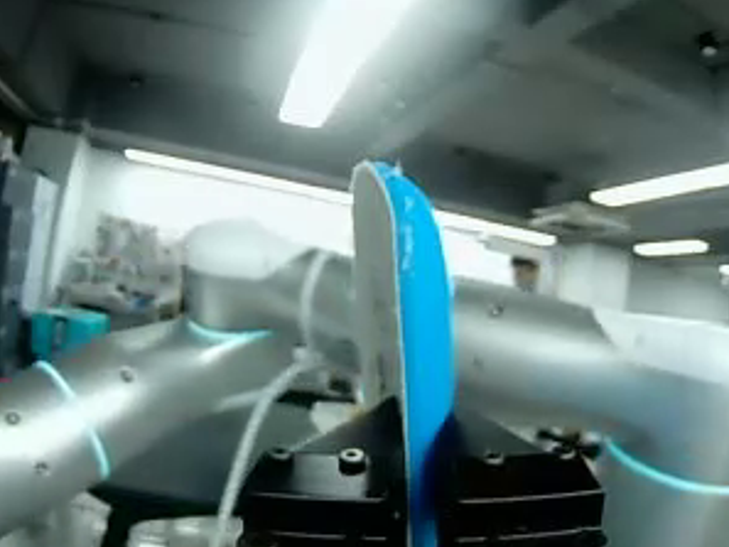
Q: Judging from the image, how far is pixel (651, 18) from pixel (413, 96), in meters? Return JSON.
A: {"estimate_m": 1.86}
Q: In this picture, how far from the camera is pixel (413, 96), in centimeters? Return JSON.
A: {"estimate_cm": 372}
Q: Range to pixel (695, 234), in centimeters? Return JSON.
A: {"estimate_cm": 506}
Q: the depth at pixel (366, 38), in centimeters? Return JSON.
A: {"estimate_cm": 245}
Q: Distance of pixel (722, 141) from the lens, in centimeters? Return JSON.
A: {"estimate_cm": 315}
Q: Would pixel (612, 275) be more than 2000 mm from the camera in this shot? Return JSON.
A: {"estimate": true}
